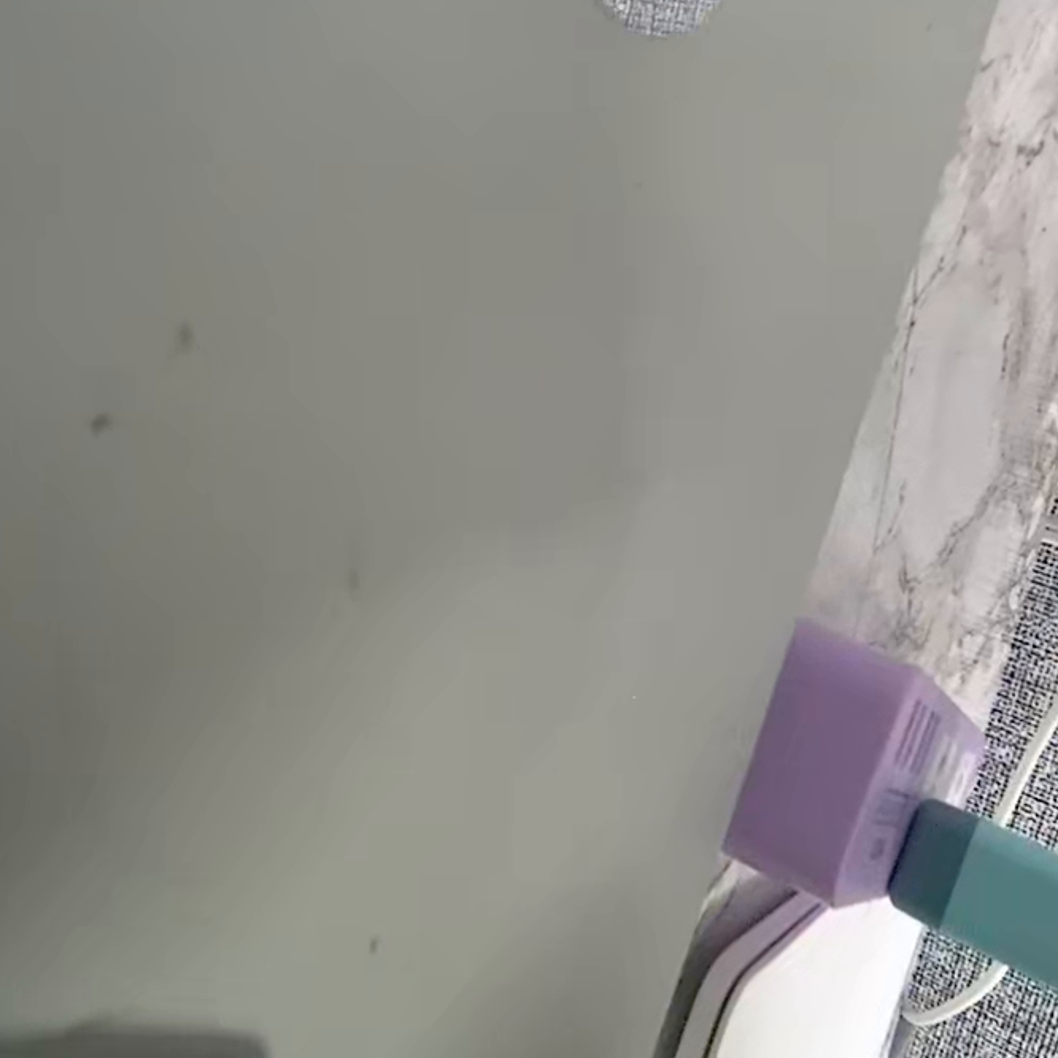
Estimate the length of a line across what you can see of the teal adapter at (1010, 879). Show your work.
Real span ≈ 2.8 cm
Edge pixels: (974, 952), (1030, 839)
Span in the image = √((1030 − 974)² + (952 − 839)²) = 126 px
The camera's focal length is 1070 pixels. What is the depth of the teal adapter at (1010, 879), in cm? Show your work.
Depth = focal length × real span / span in the image = 1070 × 2.8 / 126 = 23.8 cm
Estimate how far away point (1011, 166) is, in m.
0.25
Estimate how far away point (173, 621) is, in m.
0.07
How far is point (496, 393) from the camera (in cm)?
8.9
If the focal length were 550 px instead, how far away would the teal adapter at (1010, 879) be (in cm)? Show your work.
Depth = focal length × real span / span in the image = 550 × 2.8 / 126 = 12.2 cm
